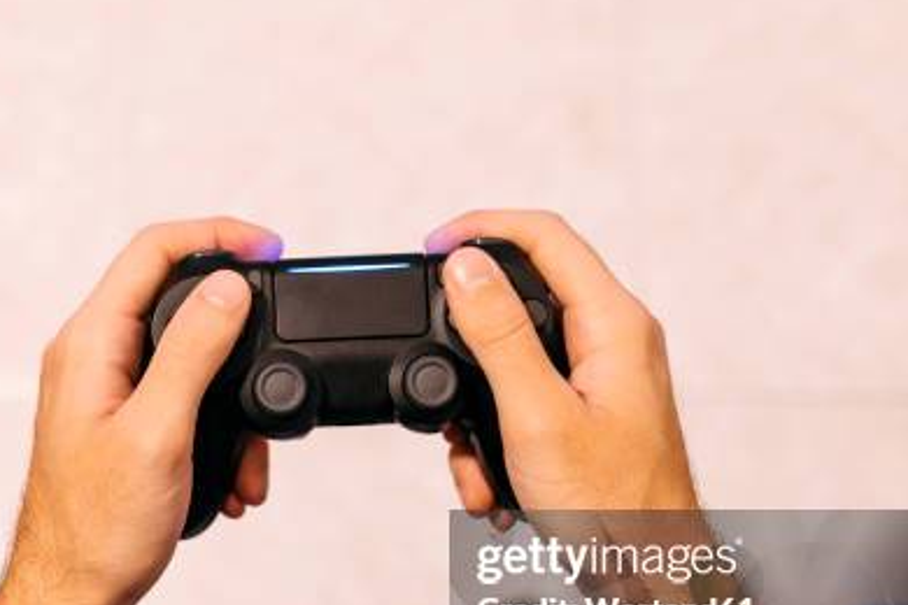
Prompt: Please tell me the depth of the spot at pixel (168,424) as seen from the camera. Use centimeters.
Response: 60.5 centimeters

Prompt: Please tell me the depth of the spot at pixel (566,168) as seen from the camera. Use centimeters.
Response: 97.5 centimeters

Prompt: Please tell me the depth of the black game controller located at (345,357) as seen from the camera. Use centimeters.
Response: 65.8 centimeters

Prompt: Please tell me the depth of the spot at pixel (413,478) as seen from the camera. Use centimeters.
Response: 92.5 centimeters

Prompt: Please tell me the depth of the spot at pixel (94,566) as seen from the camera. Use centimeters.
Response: 61.3 centimeters

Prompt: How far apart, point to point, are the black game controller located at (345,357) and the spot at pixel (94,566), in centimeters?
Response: 12.8 centimeters

